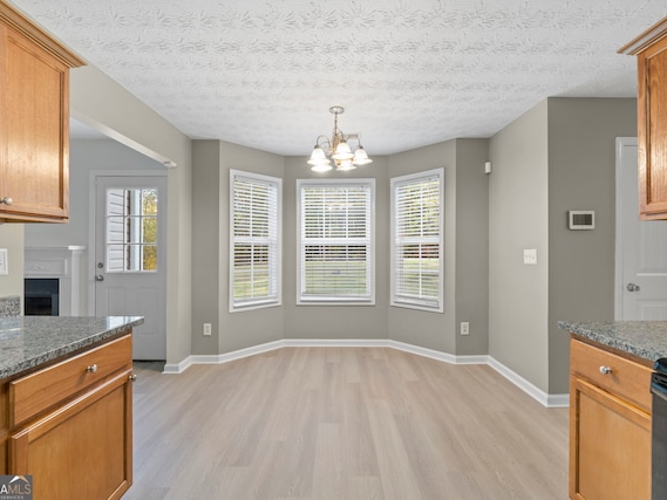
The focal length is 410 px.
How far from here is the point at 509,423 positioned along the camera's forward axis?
9.71ft

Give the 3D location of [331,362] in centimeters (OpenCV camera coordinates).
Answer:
(-3, 125, 453)

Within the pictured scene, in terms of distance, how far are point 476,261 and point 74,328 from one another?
12.9 ft

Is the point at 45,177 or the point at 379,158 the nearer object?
the point at 45,177

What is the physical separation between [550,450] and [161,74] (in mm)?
3623

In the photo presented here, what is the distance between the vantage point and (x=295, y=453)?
8.21 ft

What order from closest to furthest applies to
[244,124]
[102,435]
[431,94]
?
1. [102,435]
2. [431,94]
3. [244,124]

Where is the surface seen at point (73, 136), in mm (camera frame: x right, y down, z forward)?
(-2860, -1250, 4476)

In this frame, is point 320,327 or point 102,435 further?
point 320,327

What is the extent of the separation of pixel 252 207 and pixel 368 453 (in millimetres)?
3247

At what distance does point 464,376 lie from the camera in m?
4.07

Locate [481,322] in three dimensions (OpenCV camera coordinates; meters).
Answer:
(1.66, 0.81, 4.58)

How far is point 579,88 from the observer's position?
3.17m

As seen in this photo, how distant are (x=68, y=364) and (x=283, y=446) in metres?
1.52

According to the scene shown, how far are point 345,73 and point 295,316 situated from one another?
10.8 ft

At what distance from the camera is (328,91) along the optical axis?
3.20m

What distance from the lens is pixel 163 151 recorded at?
3.88 metres

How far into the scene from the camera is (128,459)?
1965mm

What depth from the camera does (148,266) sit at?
4602 millimetres

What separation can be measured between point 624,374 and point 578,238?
7.14 ft

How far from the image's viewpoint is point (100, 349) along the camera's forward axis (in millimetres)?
1696

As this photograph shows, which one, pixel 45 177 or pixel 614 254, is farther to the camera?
pixel 614 254

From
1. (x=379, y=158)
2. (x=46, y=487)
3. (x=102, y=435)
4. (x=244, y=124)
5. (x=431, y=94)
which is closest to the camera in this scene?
(x=46, y=487)
